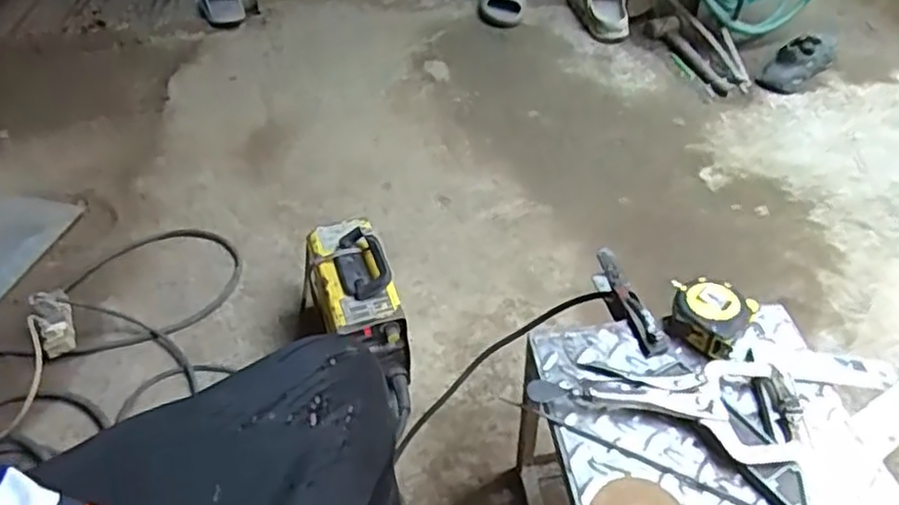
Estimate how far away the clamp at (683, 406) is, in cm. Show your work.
Endpoints: (587, 379), (808, 452)
True span ≈ 23.0 cm
Span in the image = √((808 − 587)² + (452 − 379)²) = 233 px
Focal length ≈ 700 px
Distance = focal length × true span / span in the image = 700 × 23.0 / 233 = 69.1 cm
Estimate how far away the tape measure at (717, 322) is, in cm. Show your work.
Endpoints: (671, 280), (749, 326)
True span ≈ 9.9 cm
Span in the image = √((749 − 671)² + (326 − 280)²) = 91 px
Distance = focal length × true span / span in the image = 700 × 9.9 / 91 = 76.2 cm
